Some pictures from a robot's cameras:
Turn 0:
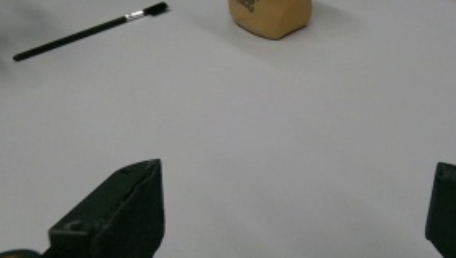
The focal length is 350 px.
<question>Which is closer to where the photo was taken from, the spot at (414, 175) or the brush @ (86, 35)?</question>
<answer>Should be the spot at (414, 175).</answer>
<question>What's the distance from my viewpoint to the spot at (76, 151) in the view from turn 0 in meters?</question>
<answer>Looks like 0.257 metres.</answer>
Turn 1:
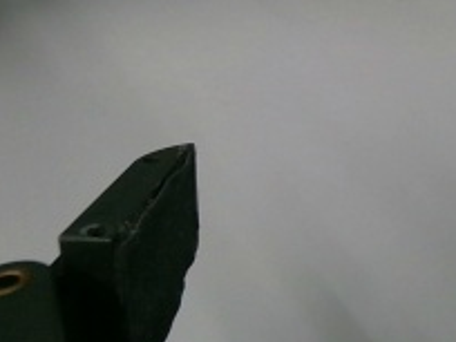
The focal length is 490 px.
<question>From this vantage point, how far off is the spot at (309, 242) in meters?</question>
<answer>It's roughly 0.185 metres from the lens.</answer>
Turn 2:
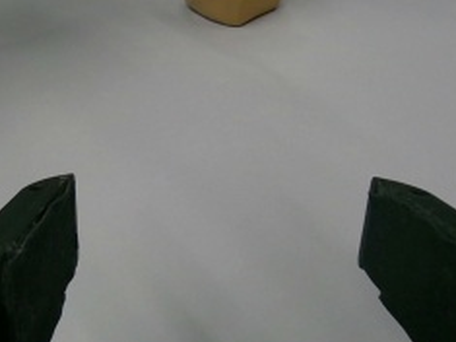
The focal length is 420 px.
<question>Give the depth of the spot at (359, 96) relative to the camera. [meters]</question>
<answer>It's about 0.265 metres away.</answer>
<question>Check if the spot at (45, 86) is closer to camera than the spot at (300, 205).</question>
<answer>No.</answer>
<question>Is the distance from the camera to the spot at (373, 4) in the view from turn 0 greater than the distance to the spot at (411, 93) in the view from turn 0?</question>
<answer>Yes.</answer>
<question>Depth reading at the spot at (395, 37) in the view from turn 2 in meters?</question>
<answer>0.308 metres or so.</answer>
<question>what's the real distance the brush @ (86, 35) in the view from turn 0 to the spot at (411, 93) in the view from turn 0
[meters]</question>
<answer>The distance is about 0.319 metres.</answer>
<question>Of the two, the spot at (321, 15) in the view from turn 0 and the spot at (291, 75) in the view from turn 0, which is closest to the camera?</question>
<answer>The spot at (291, 75) in the view from turn 0 is in front.</answer>
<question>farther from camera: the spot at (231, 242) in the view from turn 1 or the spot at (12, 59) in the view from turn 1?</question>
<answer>That's the spot at (12, 59) in the view from turn 1.</answer>
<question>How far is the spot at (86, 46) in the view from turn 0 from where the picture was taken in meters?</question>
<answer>I'd say 0.369 metres.</answer>
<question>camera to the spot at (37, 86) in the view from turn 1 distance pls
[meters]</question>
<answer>The camera is 0.300 metres from the spot at (37, 86) in the view from turn 1.</answer>
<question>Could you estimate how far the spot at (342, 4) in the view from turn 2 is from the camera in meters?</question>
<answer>I'd estimate 0.346 metres.</answer>
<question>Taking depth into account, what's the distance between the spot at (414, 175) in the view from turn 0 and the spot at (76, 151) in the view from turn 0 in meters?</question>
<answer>0.226 metres or so.</answer>
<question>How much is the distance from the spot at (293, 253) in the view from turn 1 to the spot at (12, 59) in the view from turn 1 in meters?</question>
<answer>I'd say 0.236 metres.</answer>
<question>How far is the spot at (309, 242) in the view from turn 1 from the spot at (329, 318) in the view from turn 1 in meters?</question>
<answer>It's about 0.031 metres.</answer>
